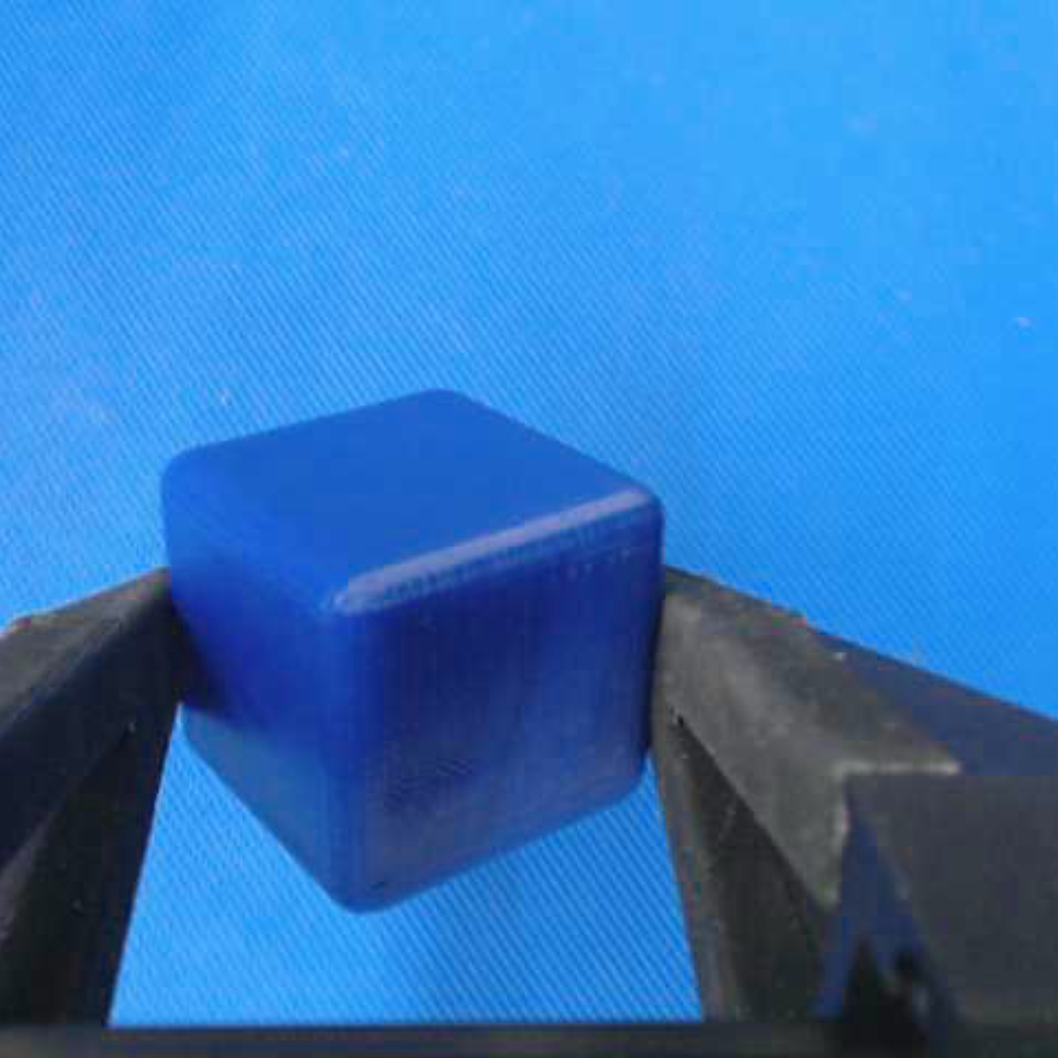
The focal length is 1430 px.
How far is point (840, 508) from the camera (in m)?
0.228
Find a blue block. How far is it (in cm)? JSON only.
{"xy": [415, 585], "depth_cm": 11.8}
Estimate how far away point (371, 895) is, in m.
0.131
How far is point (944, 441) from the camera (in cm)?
23.2
